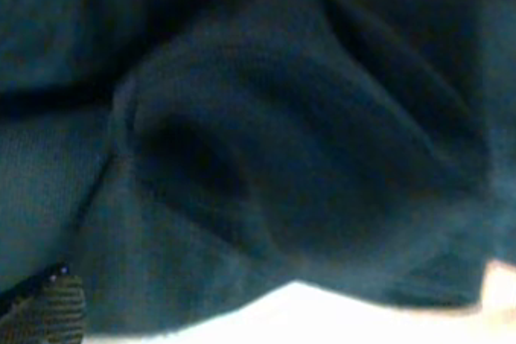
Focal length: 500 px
What advance is still needed to bring the fingertips level with the black cloth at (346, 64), in mm? Leave out the unit. -> 93
Before grasping the black cloth, does the gripper need to go left? (Y/N) -> N
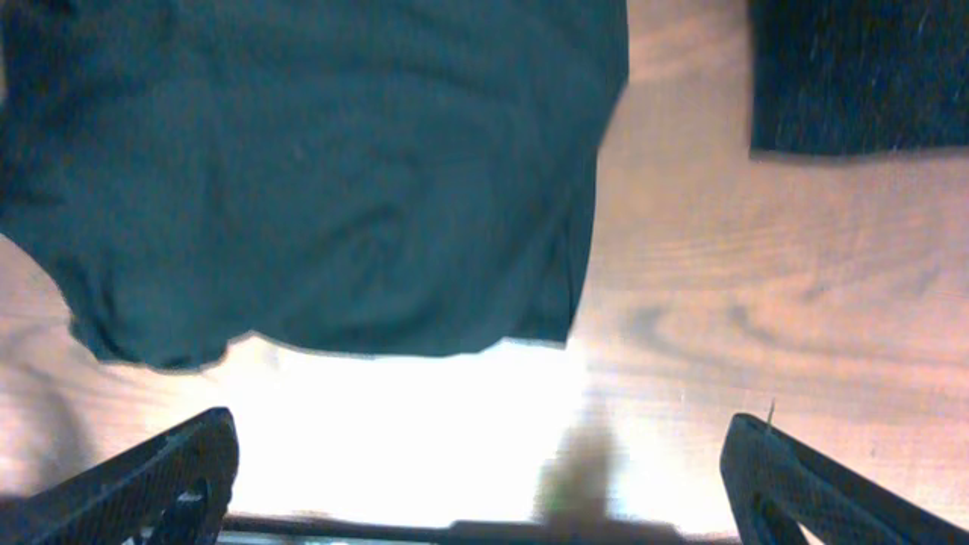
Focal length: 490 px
What advance is still needed to bring the fingertips level with the black fabric at (297, 171), in mm? Leave out the unit. -> 359
Before grasping the black fabric at (297, 171), does the gripper need to go left? (Y/N) -> Y
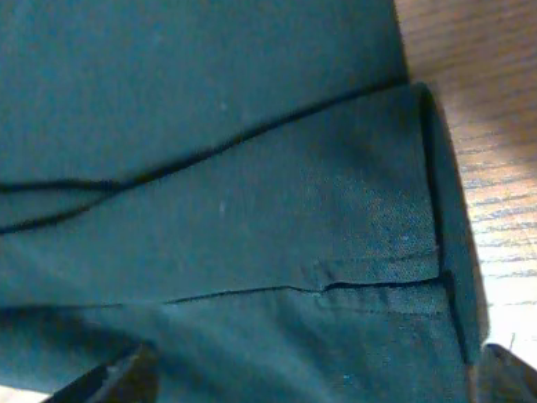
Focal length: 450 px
What advance is still needed to bring the fingertips level with the black garment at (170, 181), in mm? Leave out the unit. -> 109
Before grasping the black garment, does the gripper need to go left? (Y/N) -> Y
